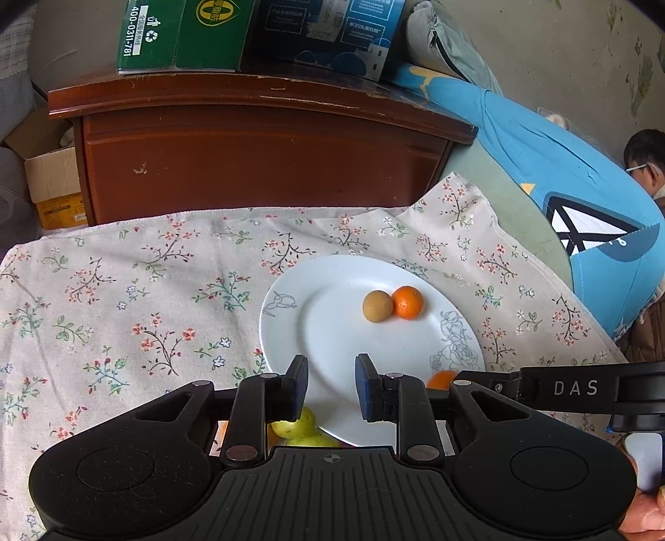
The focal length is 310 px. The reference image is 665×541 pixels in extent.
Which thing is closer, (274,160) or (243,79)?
(243,79)

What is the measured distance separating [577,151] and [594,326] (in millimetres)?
187

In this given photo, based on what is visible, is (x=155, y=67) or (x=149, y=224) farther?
(x=149, y=224)

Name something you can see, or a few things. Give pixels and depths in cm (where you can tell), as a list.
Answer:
- green carton [182,33]
- blue box [332,33]: 38.3 cm
- brown round fruit [377,306]: 26.9 cm
- white plate [332,333]: 25.6 cm
- cardboard box [54,183]
- brown wooden cabinet [258,150]: 29.0 cm

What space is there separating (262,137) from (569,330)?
1.253ft

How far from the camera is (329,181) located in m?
0.355

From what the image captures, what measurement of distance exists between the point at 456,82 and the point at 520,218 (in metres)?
0.240

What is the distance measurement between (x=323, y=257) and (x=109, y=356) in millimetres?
218

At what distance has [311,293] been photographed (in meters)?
0.277

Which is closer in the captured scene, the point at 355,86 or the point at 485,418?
the point at 485,418

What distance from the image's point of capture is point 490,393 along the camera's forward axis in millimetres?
85

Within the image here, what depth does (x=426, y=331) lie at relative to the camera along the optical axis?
0.943ft

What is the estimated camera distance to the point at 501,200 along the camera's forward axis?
33.4 centimetres

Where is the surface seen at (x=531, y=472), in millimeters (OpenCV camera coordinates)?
(42, 39, 47)

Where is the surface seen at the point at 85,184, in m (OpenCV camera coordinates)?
(-0.259, -0.108, 0.233)

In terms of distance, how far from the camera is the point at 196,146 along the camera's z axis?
25.9 cm

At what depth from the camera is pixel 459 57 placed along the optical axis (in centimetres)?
35.4

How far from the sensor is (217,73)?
0.204 metres
